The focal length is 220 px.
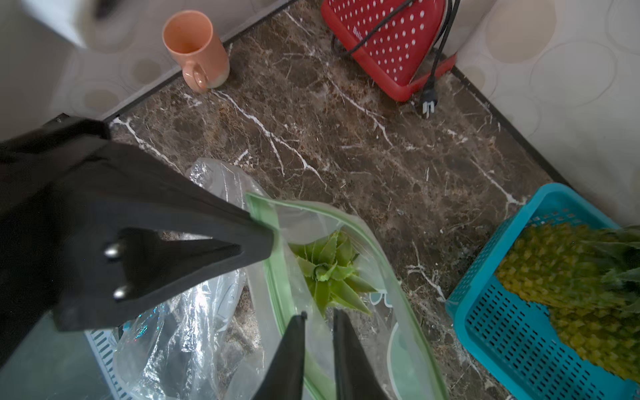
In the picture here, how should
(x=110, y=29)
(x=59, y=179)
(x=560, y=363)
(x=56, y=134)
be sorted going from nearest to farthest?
(x=59, y=179) → (x=56, y=134) → (x=560, y=363) → (x=110, y=29)

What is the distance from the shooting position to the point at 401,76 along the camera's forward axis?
41.8 cm

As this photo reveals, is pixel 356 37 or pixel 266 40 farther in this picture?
pixel 266 40

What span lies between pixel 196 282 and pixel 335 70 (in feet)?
1.602

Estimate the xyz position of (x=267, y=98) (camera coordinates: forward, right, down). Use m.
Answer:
(0.471, -0.108, -0.198)

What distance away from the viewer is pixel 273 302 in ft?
0.434

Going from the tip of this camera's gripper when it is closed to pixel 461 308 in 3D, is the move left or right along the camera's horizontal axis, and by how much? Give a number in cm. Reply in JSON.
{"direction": "right", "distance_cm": 18.4}

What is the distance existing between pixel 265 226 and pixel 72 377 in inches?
20.35

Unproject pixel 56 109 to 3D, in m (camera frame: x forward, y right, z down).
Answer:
(0.450, -0.528, -0.168)

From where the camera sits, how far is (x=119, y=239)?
85 mm

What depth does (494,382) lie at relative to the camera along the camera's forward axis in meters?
0.366

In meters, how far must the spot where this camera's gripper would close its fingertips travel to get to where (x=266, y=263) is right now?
0.049

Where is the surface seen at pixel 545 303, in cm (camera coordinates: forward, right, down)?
(32.8, 33.3, 14.4)

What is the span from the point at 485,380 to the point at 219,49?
710mm

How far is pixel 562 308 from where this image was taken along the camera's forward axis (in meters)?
0.349

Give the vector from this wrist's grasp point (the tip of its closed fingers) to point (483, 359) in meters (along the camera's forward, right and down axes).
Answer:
(0.180, 0.203, 0.134)

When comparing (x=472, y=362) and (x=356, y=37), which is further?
(x=356, y=37)

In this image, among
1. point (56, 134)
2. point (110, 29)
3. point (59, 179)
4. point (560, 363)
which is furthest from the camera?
point (110, 29)

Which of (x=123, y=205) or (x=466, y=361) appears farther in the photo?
(x=466, y=361)

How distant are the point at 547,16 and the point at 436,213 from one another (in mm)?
336

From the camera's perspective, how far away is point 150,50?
0.476 meters

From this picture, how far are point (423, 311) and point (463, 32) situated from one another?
474 mm

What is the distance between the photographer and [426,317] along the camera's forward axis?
0.385 metres

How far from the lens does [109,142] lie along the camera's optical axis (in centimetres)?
9.9

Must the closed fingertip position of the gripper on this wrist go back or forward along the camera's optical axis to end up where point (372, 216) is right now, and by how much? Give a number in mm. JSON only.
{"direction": "forward", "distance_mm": 325}

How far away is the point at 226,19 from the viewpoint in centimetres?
52.8

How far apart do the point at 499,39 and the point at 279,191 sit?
49.7 centimetres
